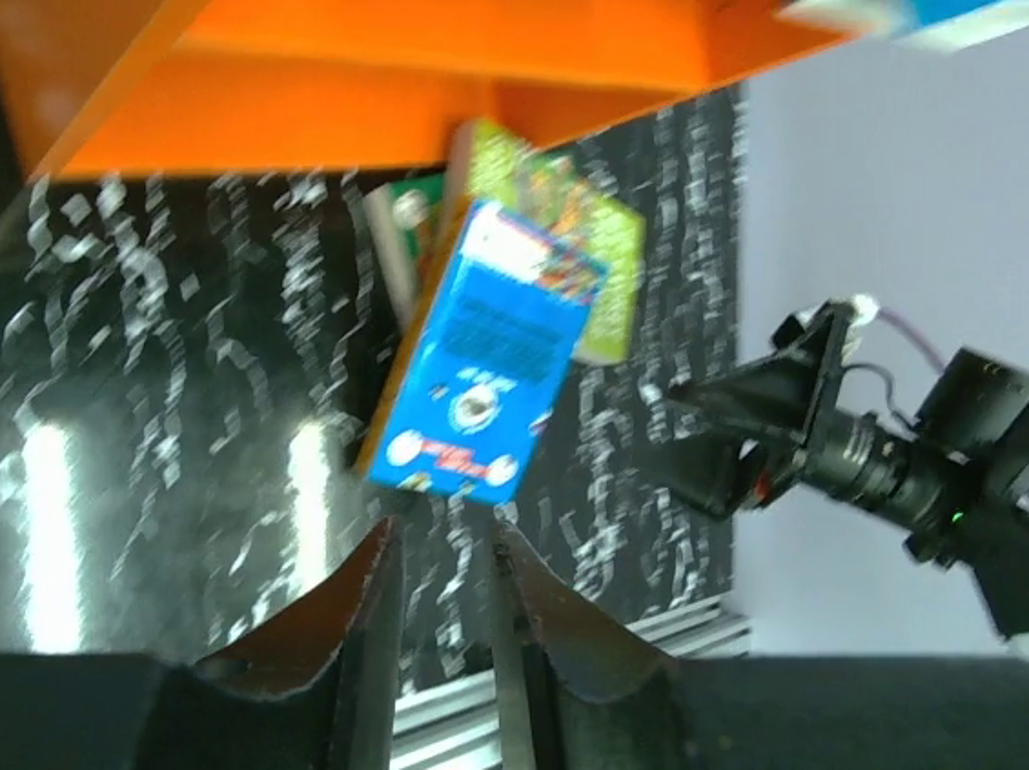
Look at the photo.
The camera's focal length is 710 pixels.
**How long is the blue book at pixel (x=483, y=359) in reality?**
About 0.198 m.

**At what distance from the camera does the green book at pixel (x=496, y=164) appear?**
About 0.509 m.

**Camera distance of the blue book at pixel (x=483, y=359)?**
About 0.498 m.

